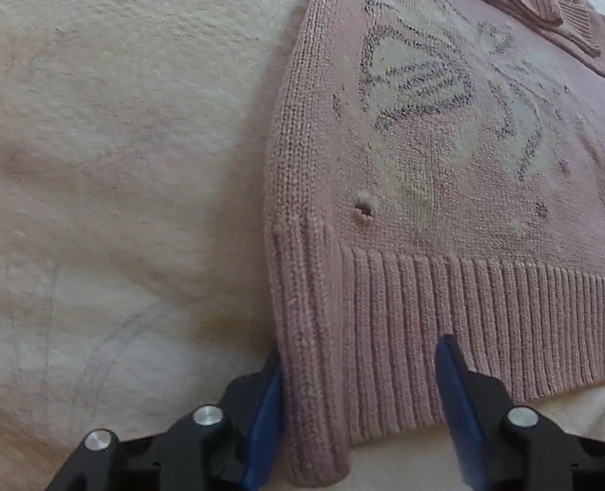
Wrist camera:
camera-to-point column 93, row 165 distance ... 10.9 centimeters
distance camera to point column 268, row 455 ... 8.1 centimeters
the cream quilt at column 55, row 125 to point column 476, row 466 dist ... 15.5 centimeters
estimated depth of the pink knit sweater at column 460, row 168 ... 18.5 centimeters
